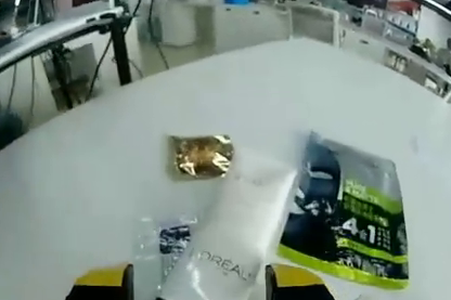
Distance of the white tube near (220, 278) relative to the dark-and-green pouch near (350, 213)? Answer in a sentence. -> From the dark-and-green pouch to the white tube it is 12.7 centimeters.
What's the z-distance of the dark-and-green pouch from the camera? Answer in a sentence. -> In this image, the depth of the dark-and-green pouch is roughly 15.9 centimeters.
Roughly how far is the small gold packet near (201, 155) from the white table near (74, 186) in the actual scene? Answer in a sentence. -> The vector from the small gold packet to the white table has a length of 12.8 centimeters.
